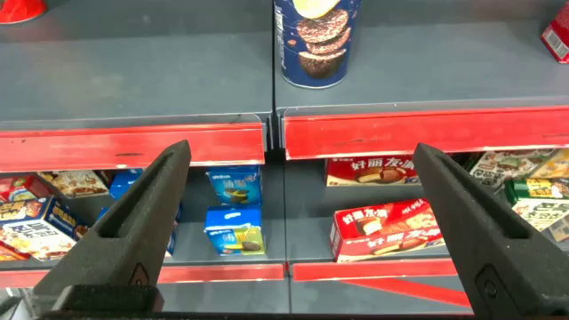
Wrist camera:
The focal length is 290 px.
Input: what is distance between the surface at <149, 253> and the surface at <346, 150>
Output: About 8.8 in apart.
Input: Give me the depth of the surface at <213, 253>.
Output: About 23.0 in from the camera.
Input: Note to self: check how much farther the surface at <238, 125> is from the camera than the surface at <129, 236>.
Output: Around 7.5 in deeper.
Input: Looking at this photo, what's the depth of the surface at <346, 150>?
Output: The camera is 11.1 in from the surface at <346, 150>.
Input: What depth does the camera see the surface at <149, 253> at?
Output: 3.3 in, roughly.
